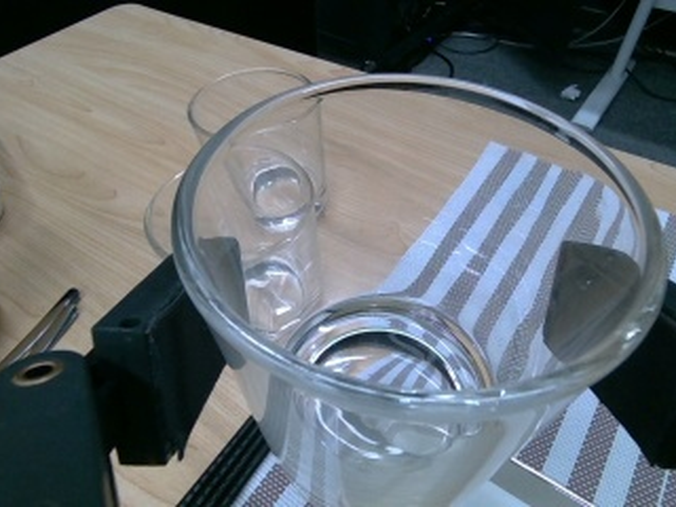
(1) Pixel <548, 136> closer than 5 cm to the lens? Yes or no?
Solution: no
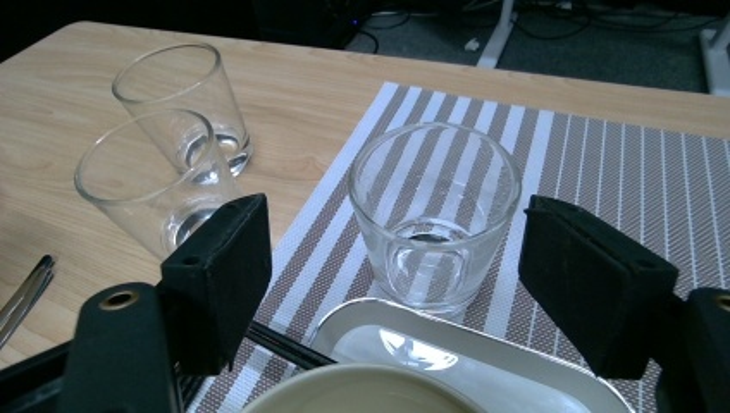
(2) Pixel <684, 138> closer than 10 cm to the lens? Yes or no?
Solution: no
